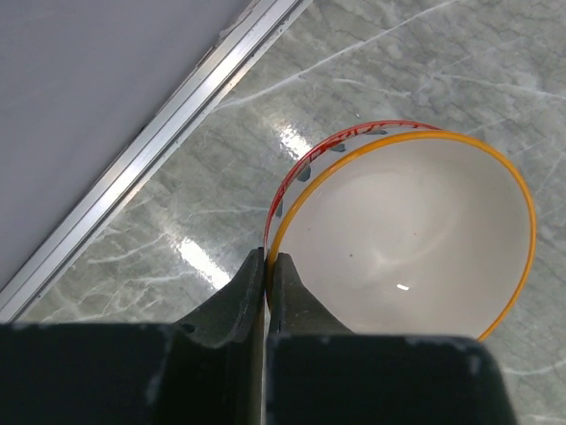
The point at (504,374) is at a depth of 9.1 in.
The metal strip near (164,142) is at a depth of 9.2 in.
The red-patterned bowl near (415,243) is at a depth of 7.4 in.
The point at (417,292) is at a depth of 7.2 in.
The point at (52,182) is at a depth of 8.5 in.
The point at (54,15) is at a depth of 5.6 in.
